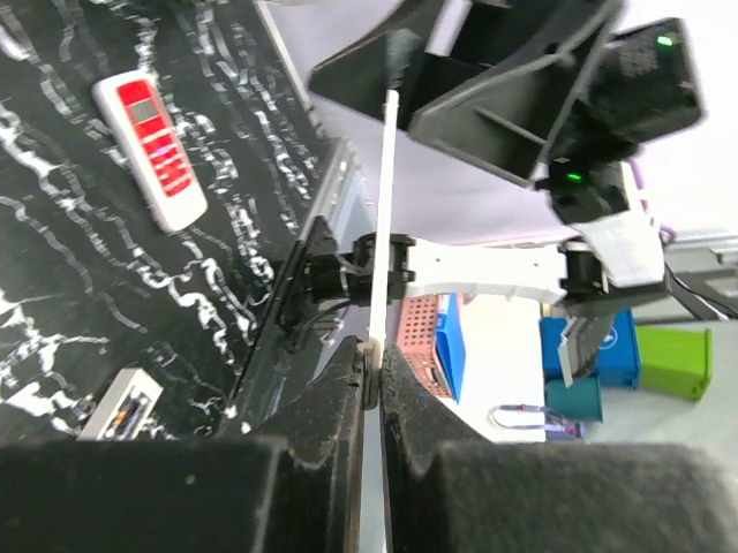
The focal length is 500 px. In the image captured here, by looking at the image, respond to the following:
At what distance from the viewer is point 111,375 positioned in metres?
0.387

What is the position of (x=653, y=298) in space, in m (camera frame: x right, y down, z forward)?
(0.321, 0.025, 0.553)

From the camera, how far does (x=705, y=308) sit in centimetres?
74.0

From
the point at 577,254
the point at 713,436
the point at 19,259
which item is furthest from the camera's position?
the point at 713,436

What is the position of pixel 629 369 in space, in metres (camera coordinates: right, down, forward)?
(1.401, 0.500, 2.639)

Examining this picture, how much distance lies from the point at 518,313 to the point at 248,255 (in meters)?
2.672

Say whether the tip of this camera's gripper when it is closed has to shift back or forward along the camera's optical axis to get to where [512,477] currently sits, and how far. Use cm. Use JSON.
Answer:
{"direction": "back", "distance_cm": 11.7}

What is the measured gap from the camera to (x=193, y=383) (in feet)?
1.535

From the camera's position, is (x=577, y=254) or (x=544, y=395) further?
(x=544, y=395)

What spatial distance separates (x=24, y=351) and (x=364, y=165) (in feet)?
2.157

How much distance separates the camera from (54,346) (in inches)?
13.66

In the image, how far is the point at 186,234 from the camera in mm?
478

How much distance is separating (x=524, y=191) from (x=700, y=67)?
30.6 cm

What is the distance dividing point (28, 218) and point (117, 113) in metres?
0.113

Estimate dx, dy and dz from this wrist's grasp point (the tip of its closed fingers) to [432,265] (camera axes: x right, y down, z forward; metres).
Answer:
(0.079, -0.033, 0.470)

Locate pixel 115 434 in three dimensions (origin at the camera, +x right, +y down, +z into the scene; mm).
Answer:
(-183, 114, 359)

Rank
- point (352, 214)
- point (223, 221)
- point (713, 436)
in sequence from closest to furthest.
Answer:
1. point (223, 221)
2. point (352, 214)
3. point (713, 436)

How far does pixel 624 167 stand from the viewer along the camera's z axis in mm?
394

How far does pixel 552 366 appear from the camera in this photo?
278.6 cm

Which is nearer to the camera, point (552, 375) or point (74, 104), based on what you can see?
point (74, 104)

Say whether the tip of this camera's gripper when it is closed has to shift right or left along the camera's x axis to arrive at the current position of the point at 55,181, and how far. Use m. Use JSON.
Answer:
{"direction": "left", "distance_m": 0.225}

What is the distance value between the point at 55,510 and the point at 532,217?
94.2 cm

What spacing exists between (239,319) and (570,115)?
38.0 centimetres

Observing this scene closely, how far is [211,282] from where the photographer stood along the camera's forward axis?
1.664ft

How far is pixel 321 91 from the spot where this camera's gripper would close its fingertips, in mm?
160

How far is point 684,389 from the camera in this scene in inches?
102.12

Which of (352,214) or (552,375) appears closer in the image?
(352,214)
